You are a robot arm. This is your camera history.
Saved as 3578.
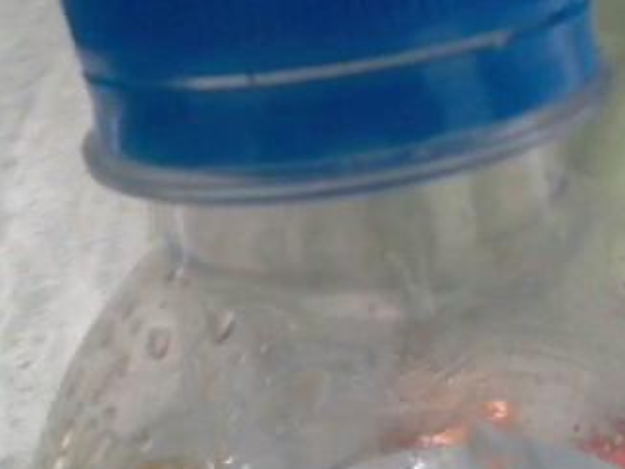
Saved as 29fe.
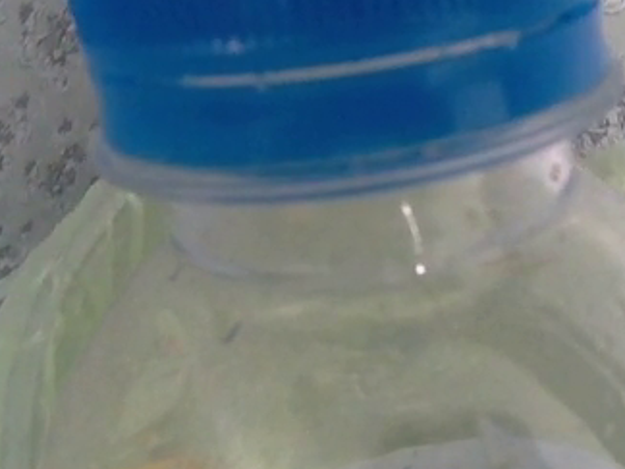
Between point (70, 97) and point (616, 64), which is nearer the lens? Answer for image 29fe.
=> point (616, 64)
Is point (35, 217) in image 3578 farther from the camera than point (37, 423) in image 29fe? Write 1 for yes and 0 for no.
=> 1
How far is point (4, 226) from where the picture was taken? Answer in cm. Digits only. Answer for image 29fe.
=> 54.0
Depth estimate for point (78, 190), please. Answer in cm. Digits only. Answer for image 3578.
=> 28.5
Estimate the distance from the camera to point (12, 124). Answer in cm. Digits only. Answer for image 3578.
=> 27.0
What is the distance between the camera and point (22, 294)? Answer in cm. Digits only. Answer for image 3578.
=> 27.8
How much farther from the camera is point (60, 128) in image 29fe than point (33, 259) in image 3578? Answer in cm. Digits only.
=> 23.6
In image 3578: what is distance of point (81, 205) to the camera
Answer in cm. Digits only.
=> 28.6
